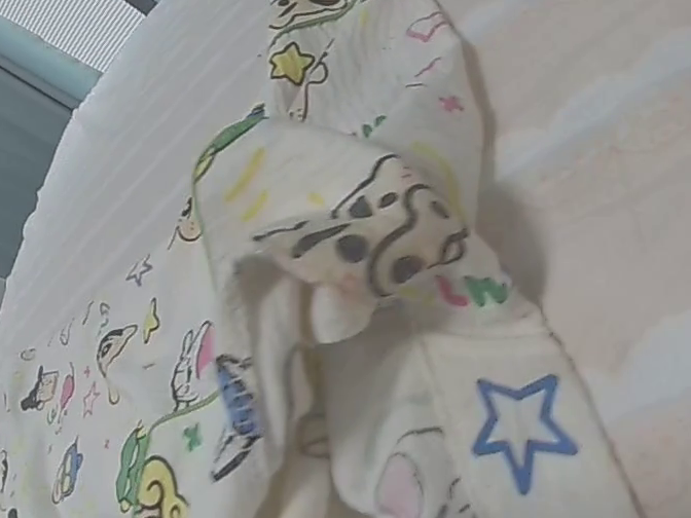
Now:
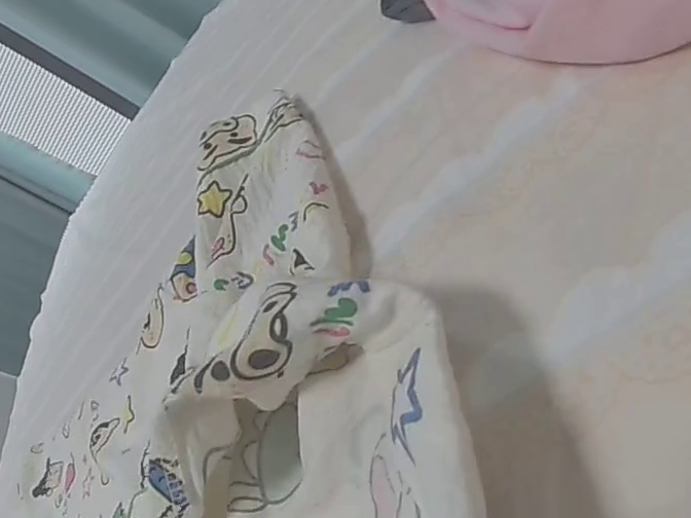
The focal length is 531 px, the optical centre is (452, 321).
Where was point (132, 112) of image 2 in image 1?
[148, 1]
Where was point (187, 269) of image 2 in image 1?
[245, 145]
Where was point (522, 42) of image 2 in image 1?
out of view
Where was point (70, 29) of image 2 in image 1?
out of view
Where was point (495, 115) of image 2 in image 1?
out of view
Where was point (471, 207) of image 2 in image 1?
out of view
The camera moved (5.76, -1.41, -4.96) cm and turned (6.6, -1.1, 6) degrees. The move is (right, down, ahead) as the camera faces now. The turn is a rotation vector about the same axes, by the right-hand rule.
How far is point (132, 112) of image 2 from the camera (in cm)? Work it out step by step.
Match in image 1: (148, 1)
Lens distortion: too large to triangulate
Depth ≈ 144.8 cm
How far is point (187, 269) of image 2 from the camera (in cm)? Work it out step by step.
Match in image 1: (245, 145)
Lens distortion: too large to triangulate
Depth ≈ 29.0 cm
